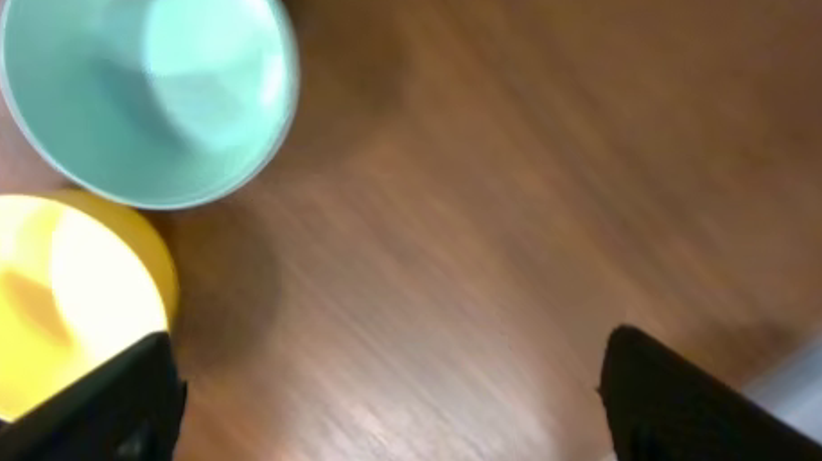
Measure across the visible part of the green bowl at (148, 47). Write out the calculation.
True span ≈ 12.4 cm
Opposite edges: (3, 11), (294, 108)
Span in the image = sqrt((294 - 3)^2 + (108 - 11)^2) = 307 px
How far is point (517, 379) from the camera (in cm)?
32.8
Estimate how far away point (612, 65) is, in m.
0.283
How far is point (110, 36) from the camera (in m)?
0.279
